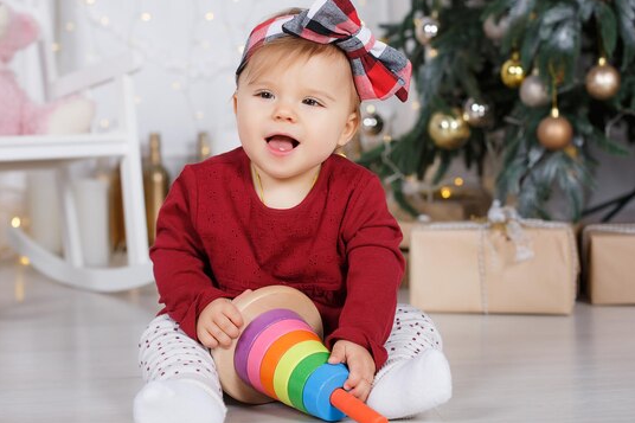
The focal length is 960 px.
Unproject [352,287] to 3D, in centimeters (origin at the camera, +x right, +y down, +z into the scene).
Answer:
(4, 8, 105)

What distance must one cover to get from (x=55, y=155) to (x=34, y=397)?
731 millimetres

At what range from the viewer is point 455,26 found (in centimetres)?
183

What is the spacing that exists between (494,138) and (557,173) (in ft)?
1.47

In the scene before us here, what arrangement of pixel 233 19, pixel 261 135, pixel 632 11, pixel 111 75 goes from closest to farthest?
pixel 261 135 < pixel 632 11 < pixel 111 75 < pixel 233 19

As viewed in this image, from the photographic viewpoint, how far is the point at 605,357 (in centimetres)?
124

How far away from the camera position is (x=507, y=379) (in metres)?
1.14

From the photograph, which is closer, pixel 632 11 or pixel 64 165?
pixel 632 11

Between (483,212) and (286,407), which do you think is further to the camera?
(483,212)

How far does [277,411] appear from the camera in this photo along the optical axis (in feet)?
3.35

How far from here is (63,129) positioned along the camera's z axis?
1.92 meters

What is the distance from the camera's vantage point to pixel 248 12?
2.53m

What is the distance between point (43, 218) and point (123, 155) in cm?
68

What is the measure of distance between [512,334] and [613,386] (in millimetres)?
327

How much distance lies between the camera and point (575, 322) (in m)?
1.48

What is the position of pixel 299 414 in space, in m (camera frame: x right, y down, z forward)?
(-0.02, 0.21, 1.01)

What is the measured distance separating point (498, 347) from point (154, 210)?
4.38 ft

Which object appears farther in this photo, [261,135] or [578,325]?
[578,325]

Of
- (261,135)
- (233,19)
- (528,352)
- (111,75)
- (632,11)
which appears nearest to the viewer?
(261,135)

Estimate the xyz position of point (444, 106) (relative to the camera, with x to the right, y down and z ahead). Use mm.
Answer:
(238, -197, 1785)

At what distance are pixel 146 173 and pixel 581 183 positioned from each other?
3.94 ft

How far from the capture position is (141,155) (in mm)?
2521

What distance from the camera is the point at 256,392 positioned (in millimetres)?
1037
